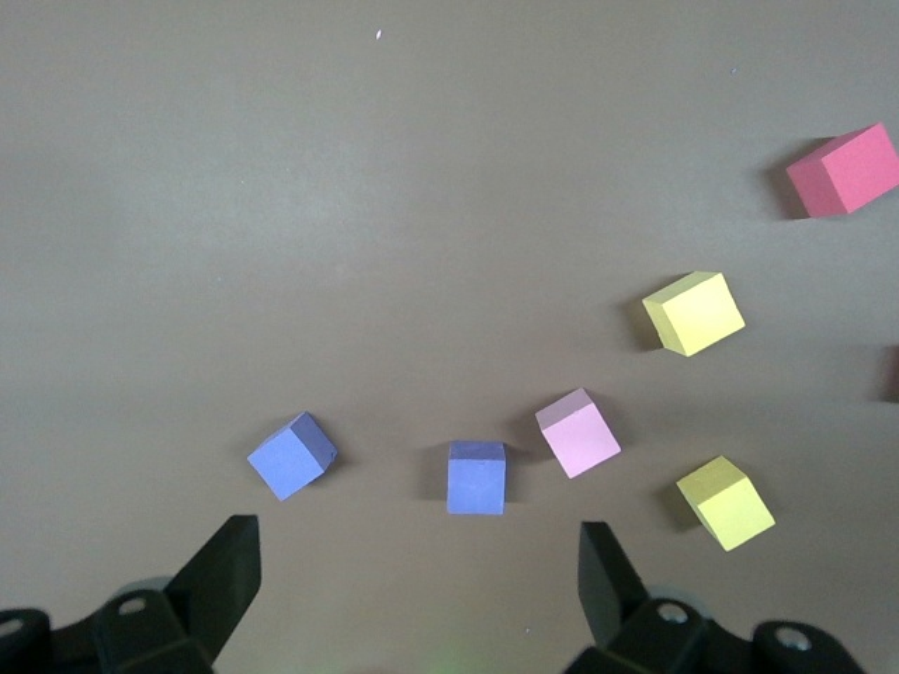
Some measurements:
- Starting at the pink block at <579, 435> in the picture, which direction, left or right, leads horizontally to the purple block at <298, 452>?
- Left.
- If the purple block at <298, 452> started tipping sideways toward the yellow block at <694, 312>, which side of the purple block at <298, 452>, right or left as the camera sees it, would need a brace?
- Right.
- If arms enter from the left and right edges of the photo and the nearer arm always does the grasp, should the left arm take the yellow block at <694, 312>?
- No.
